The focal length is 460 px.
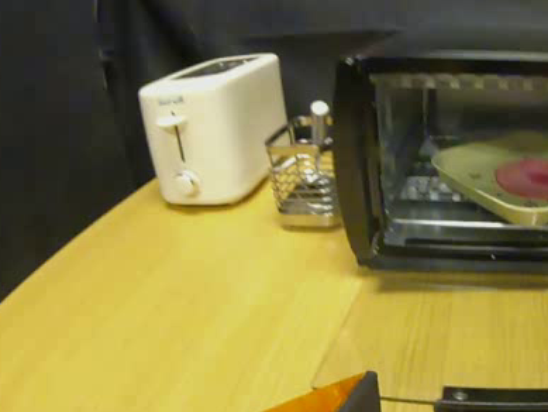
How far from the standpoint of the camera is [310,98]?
26.96 inches

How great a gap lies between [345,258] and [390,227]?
2.36 inches

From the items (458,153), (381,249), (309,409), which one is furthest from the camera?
(458,153)

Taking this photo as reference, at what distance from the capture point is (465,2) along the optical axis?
52.5 cm

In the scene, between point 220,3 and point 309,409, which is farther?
point 220,3

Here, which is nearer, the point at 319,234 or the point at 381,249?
the point at 381,249

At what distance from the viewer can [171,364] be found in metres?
0.32

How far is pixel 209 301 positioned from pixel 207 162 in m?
0.18

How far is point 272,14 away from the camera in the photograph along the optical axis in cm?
64.9

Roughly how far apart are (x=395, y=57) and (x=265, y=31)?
0.46 m

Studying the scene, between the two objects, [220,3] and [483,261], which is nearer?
[483,261]

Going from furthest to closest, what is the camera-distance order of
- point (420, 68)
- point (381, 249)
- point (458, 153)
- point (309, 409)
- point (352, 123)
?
point (458, 153), point (381, 249), point (352, 123), point (420, 68), point (309, 409)

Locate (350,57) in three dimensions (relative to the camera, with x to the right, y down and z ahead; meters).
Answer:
(0.043, -0.108, 0.276)

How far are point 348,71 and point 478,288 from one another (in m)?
0.20

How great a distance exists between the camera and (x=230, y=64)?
0.57 metres

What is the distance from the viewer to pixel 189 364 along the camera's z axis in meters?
0.31

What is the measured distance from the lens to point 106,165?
82.6cm

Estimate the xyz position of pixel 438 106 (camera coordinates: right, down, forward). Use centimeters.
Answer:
(18.2, -13.0, 47.6)

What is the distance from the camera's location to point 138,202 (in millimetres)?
582

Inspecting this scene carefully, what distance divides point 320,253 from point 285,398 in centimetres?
17.1

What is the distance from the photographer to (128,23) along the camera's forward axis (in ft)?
2.48

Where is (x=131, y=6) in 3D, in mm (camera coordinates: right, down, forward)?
(-306, -383, 735)

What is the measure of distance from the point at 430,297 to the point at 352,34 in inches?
18.33
